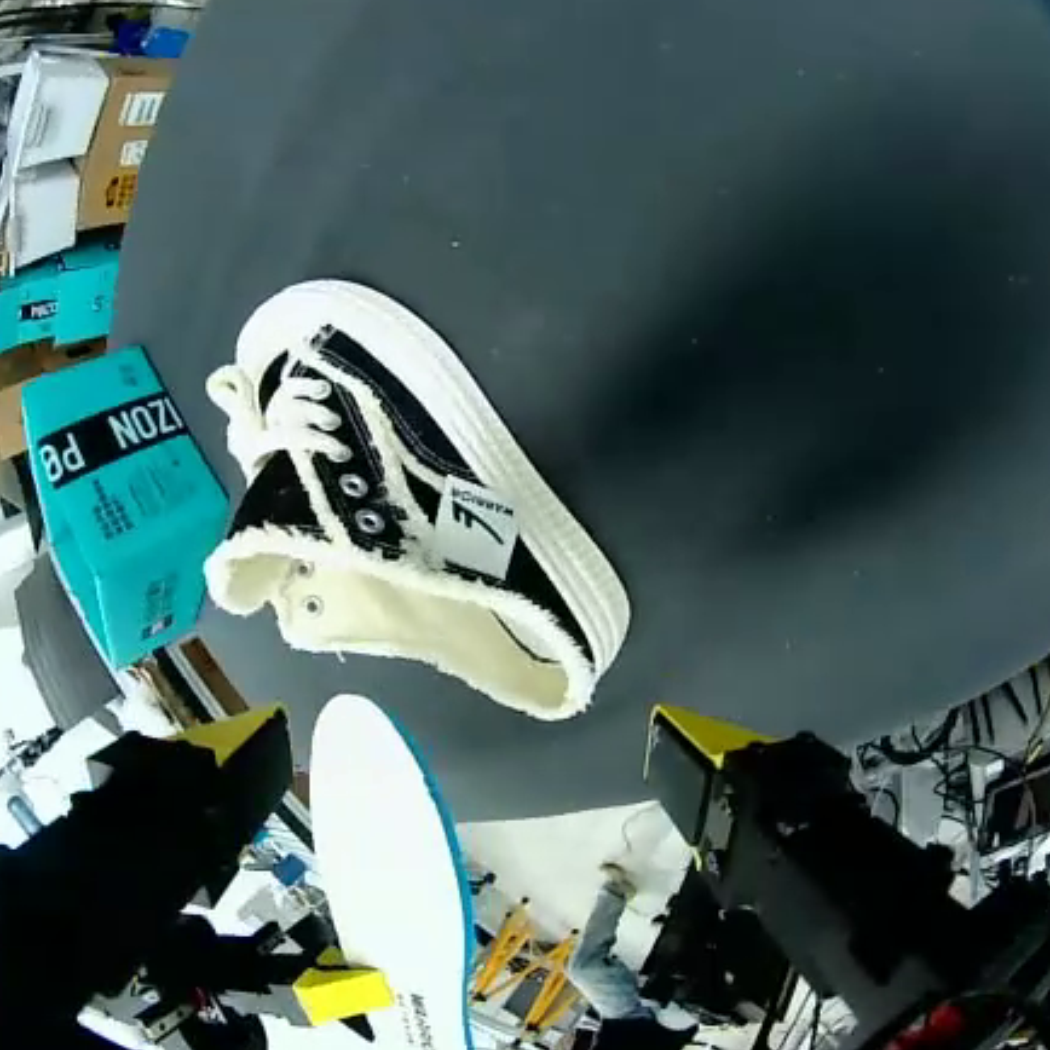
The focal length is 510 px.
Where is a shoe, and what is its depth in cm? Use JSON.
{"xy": [407, 521], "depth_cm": 18.8}
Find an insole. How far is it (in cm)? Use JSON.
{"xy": [393, 874], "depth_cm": 17.0}
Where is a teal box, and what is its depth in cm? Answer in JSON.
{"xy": [127, 497], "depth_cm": 37.1}
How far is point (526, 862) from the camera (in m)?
2.060
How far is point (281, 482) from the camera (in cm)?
19.0
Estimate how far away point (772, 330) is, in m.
0.148
